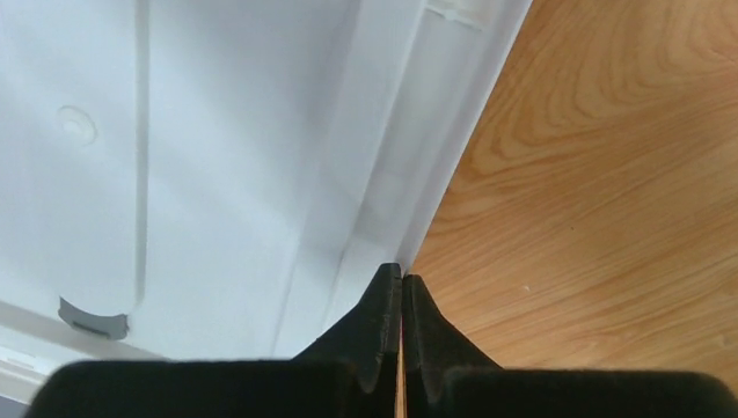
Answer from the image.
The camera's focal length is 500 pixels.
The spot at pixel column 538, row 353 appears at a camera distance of 188mm.
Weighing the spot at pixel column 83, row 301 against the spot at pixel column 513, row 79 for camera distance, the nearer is the spot at pixel column 513, row 79.
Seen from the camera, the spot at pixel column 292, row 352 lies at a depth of 207mm.
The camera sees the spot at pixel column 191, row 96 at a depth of 151mm.
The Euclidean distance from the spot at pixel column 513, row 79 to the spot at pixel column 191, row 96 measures 93mm.
